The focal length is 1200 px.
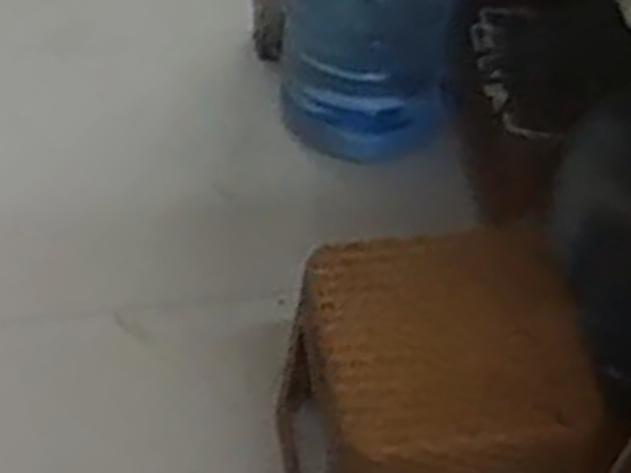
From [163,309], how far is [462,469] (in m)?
0.82

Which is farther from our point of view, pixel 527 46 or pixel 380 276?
pixel 527 46

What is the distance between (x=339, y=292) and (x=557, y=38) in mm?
485

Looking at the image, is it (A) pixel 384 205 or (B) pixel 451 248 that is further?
(A) pixel 384 205

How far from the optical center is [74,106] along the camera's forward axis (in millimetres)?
2012

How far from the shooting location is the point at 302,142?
1.97m

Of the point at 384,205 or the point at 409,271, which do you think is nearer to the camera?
the point at 409,271

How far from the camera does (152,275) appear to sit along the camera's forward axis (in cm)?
194.4

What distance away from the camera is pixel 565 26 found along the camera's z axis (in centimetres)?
151.8

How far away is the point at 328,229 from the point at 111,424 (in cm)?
50.0

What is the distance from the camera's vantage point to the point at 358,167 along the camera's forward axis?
1932 mm

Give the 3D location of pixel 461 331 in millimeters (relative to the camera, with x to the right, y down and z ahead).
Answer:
(157, 103, 1290)

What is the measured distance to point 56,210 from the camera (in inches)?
77.20

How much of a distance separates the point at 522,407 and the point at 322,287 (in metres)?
0.26

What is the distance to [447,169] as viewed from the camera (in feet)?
6.08

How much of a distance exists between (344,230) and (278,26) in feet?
1.14

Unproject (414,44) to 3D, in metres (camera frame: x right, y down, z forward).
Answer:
(0.148, -0.288, 1.791)

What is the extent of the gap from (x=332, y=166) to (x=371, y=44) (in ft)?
0.73

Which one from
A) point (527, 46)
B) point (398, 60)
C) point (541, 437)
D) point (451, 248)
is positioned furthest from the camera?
point (398, 60)

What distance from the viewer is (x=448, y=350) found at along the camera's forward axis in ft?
4.19

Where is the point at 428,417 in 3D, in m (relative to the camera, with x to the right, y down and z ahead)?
(0.116, 0.186, 1.235)

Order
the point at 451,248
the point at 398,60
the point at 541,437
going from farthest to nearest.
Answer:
the point at 398,60 → the point at 451,248 → the point at 541,437

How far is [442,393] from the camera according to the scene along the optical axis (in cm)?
124.8
